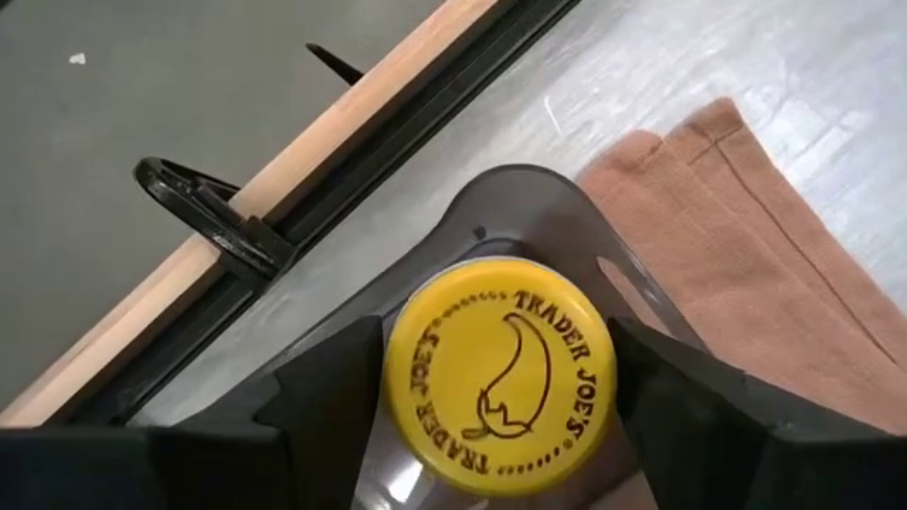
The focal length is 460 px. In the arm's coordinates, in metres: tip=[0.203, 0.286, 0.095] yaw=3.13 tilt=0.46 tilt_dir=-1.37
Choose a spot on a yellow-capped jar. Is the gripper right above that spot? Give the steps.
Yellow-capped jar: at (496, 371)
Spot straight below the gripper: (498, 338)
Offset right in the picture ≈ 0.000 m
Offset up in the picture ≈ -0.005 m
Picture right, in the arm's axes = (cos(yaw), sin(yaw)) = (cos(3.13), sin(3.13)) = (-1.000, 0.012)
Picture up, in the arm's axes = (-sin(yaw), cos(yaw)) = (-0.012, -1.000)
Move = offset right × picture right + offset up × picture up = 0.000 × (-1.000, 0.012) + (-0.005) × (-0.012, -1.000) = (0.000, 0.005) m
Goal = tip + move = (0.203, 0.286) + (0.000, 0.005) = (0.203, 0.291) m
Length of the move = √(0.000² + 0.005²) = 0.005 m
Lined up (within 0.02 m)? 0.005 < 0.02, so yes
